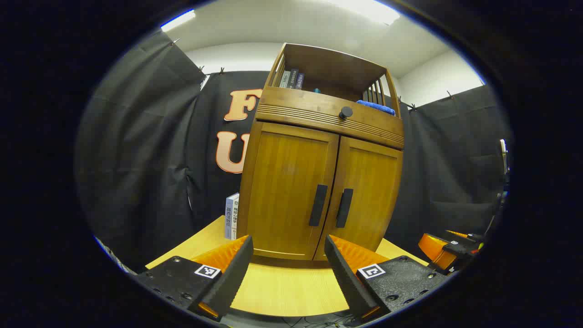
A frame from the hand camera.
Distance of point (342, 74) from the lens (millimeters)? Point (342, 74) appears at a camera distance of 679 mm.
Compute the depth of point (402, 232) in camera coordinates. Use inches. The camera sees point (402, 232) at a depth of 38.4 in.
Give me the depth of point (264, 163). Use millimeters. The estimated depth of point (264, 163) from the camera is 434 mm.
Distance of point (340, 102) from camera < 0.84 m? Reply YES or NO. YES
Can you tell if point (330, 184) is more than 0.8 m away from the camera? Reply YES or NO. NO
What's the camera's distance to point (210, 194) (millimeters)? From where the picture was taken, point (210, 194) is about 990 mm away.
